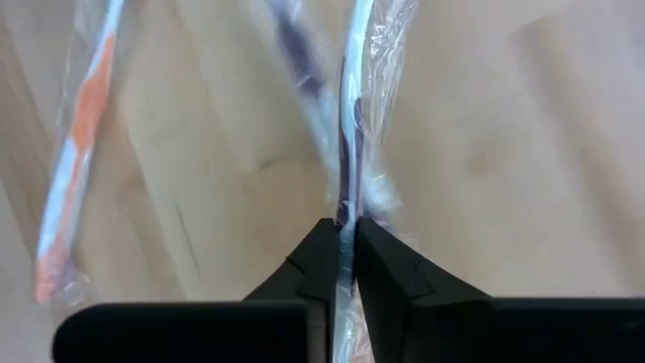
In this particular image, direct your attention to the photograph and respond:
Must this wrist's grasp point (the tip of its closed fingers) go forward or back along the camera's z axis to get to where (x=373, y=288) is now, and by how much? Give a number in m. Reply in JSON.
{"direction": "back", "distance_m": 0.029}

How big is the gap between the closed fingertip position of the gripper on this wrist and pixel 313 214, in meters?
0.034

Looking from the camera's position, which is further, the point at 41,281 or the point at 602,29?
the point at 41,281

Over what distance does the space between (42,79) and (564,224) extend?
246 millimetres

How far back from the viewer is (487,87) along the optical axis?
13.1 cm

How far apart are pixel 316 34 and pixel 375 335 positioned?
11.8cm

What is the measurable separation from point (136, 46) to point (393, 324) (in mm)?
164

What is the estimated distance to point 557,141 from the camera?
127 millimetres

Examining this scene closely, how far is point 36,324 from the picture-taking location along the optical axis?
162mm

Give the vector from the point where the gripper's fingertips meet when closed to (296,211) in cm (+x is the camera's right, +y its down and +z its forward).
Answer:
(-2.1, -0.4, 3.2)

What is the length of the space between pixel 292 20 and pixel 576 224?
142 mm

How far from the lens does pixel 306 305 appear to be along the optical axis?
36 millimetres

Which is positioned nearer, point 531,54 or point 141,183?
point 531,54

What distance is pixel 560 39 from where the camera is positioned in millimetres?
127

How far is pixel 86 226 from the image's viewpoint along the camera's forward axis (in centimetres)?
15.7

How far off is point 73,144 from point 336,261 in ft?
0.503

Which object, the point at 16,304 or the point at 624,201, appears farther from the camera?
the point at 16,304

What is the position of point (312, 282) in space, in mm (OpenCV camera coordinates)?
(-1, 20, 64)

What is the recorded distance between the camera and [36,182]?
163 millimetres

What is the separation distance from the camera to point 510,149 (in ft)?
0.424

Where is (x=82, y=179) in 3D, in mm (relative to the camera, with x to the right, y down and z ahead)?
(-116, 1, 158)

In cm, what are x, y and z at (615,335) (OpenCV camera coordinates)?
(3.3, 1.8, 3.7)

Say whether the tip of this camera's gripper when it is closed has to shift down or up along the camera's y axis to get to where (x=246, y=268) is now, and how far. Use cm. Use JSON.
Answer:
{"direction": "down", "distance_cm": 2.1}

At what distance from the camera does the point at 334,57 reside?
0.458 ft

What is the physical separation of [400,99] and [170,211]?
0.113 meters
